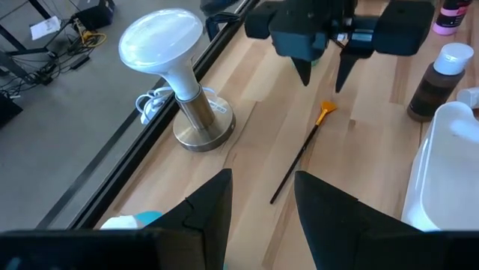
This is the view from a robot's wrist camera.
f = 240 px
Work out how far left or right the dark bottle located at (444, 71) is from the claw. Report lengths in mm.

right 206mm

What forward advance puts the fingertips level with the dark bottle located at (444, 71) in mm?

168mm

In the wrist-mounted camera's picture, how far above or below the tool's aim does the dark bottle located at (444, 71) appear in mm?

up 34mm

